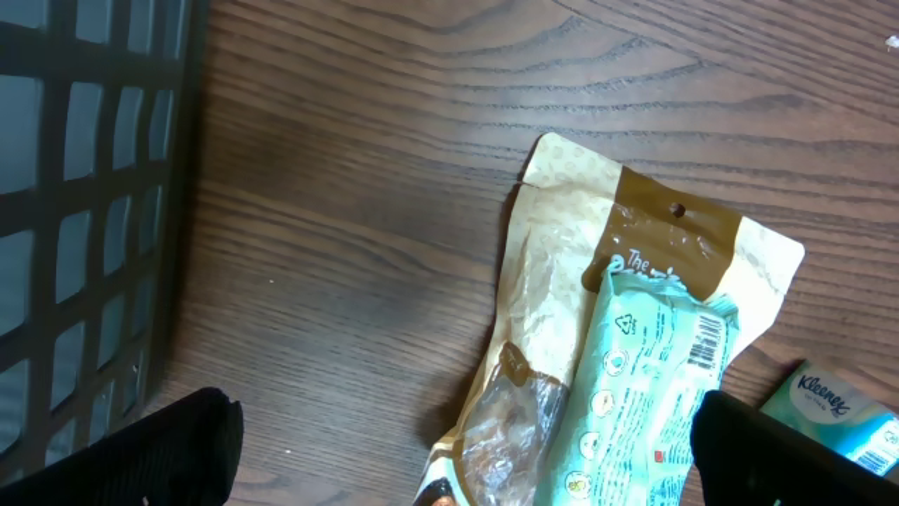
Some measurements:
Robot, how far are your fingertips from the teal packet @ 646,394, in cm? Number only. 14.5
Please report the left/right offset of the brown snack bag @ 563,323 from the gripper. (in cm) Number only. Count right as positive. 5.3
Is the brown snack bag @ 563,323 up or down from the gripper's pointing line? down
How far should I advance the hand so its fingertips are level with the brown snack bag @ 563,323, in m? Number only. 0.106
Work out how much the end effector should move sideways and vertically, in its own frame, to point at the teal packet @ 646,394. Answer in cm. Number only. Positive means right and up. [8.9, -7.5]
